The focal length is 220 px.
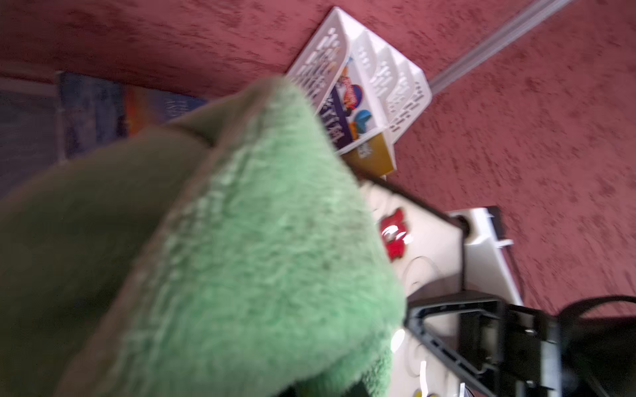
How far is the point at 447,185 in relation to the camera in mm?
736

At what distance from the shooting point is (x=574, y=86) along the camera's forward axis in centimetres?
52.2

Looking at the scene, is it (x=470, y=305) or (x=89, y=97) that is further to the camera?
(x=89, y=97)

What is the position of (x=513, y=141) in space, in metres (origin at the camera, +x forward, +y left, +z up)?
(0.609, -0.541, 0.142)

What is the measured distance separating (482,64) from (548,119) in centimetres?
21.9

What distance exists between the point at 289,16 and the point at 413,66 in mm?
338

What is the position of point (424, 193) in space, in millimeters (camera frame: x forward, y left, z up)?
(788, -386, 13)

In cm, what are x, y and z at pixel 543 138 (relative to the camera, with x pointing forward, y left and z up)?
(56.7, -58.0, 14.0)

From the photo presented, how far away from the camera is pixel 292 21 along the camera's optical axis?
36.8 cm

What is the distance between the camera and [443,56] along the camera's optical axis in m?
0.608

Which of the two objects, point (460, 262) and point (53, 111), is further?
point (53, 111)

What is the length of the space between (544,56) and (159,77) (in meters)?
0.863

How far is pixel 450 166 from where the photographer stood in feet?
2.375

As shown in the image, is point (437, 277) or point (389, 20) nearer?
point (437, 277)

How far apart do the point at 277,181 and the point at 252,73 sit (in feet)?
1.541

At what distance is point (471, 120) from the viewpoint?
66.9 centimetres

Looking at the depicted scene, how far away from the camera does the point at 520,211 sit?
0.613 metres

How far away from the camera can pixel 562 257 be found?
56.3 centimetres

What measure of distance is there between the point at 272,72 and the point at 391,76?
24.5cm

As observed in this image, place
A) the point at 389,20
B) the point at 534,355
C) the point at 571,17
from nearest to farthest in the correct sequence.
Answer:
1. the point at 534,355
2. the point at 389,20
3. the point at 571,17

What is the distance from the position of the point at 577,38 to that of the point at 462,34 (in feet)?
0.805

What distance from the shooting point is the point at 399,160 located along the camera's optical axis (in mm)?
842

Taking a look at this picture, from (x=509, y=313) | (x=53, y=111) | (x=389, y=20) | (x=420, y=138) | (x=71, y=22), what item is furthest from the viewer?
(x=420, y=138)
